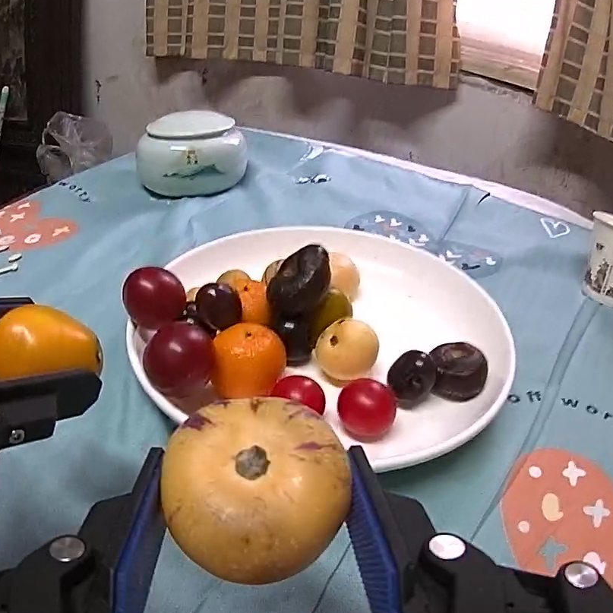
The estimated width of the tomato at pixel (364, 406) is 3 centimetres.
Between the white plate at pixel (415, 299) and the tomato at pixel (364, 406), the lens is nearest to the tomato.
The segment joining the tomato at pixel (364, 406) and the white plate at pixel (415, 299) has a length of 15 centimetres.
